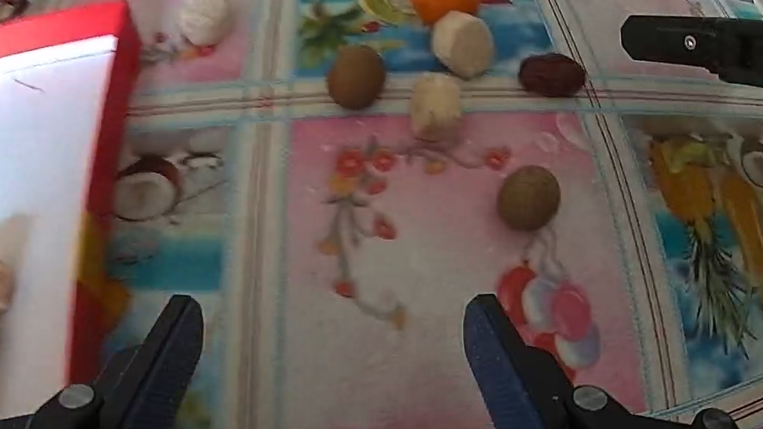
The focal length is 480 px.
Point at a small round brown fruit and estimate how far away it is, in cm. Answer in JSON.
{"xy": [359, 72], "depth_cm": 17.9}
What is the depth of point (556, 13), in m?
0.214
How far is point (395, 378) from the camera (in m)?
0.139
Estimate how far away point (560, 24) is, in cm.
21.0
